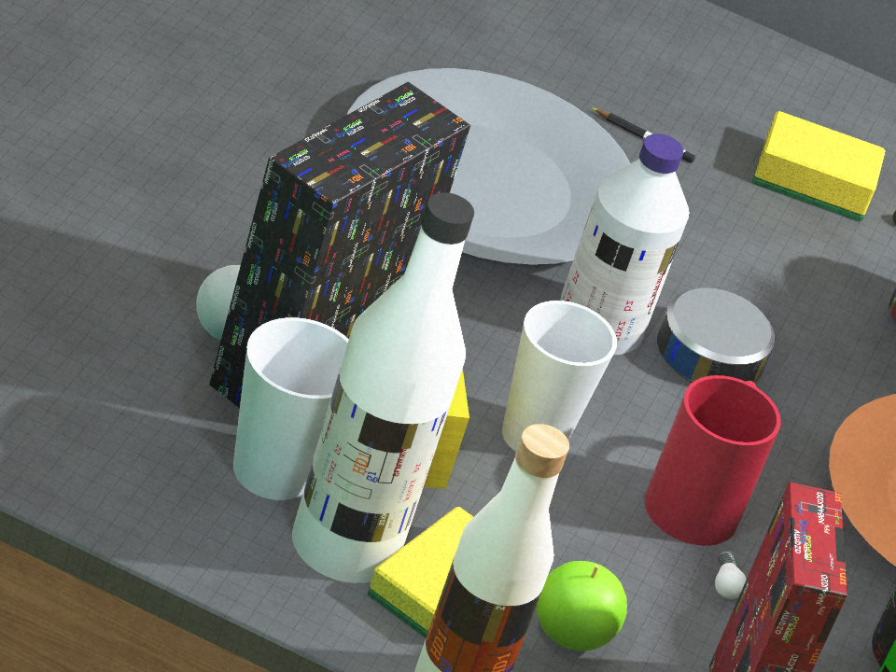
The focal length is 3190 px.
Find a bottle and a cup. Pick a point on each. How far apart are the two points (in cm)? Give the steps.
Bottle: pixel (499, 566), depth ≈ 199.0 cm
Cup: pixel (556, 368), depth ≈ 222.6 cm
Difference across the image ≈ 12.9 cm
Depth difference = 222.6 - 199.0 = 23.6 cm
Total distance = sqrt(difference across the image^2 + depth difference^2) = sqrt(12.9^2 + 23.6^2) = 26.9 cm
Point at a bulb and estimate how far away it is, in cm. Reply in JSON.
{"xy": [729, 577], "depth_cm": 222.0}
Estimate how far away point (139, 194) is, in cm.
240.9
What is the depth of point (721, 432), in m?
2.286
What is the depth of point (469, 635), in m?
2.029
